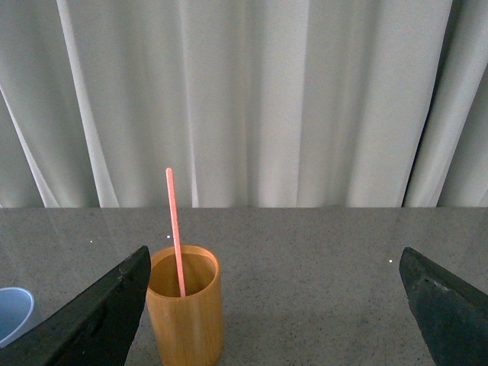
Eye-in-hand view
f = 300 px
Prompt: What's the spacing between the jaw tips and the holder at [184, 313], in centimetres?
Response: 22.7 centimetres in a straight line.

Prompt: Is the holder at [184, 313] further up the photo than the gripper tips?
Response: No.

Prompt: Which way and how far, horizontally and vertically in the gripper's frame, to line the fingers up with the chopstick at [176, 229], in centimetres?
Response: Go 8.5 centimetres left and 14.3 centimetres down.

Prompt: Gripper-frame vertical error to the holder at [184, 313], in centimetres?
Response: It's 18.3 centimetres down.

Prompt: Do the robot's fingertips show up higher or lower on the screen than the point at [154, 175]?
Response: In the image, the robot's fingertips appear lower than the point at [154, 175].

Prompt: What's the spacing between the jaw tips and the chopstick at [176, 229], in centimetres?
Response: 25.6 centimetres in a straight line.

